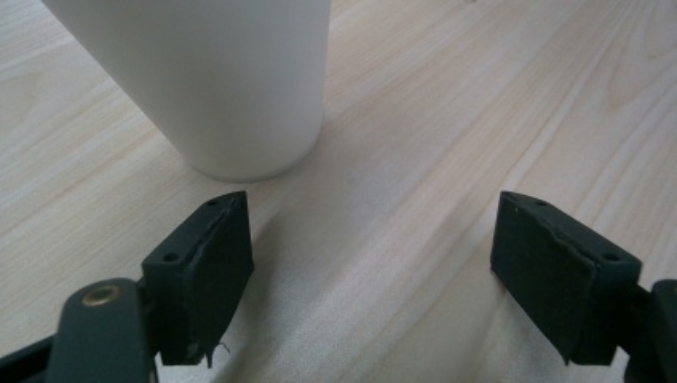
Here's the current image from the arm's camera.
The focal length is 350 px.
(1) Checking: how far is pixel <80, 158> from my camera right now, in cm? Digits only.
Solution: 12.8
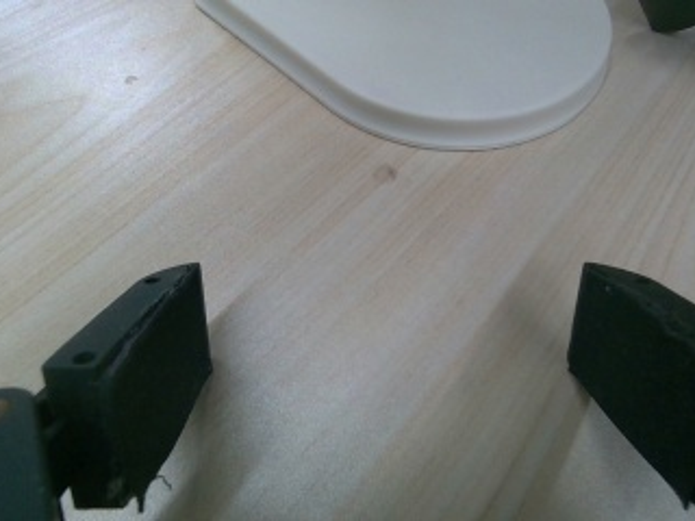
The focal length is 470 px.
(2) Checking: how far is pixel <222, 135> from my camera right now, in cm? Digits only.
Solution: 13.4
